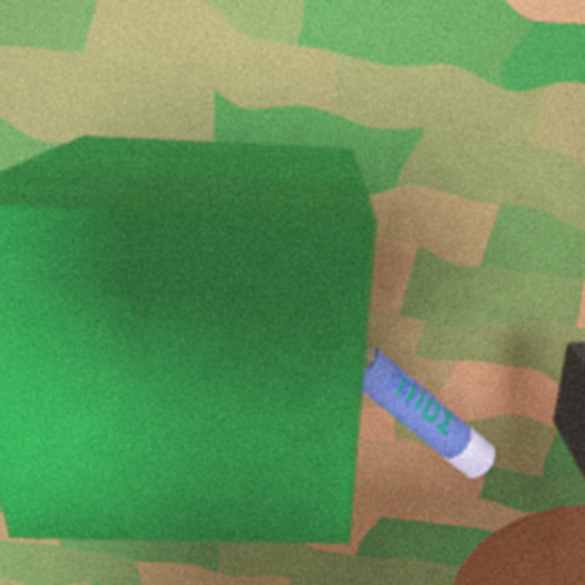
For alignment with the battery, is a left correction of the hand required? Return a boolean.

False

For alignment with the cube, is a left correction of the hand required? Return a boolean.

True

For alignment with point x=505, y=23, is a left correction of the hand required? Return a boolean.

False

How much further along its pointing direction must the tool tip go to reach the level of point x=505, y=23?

About 4 centimeters

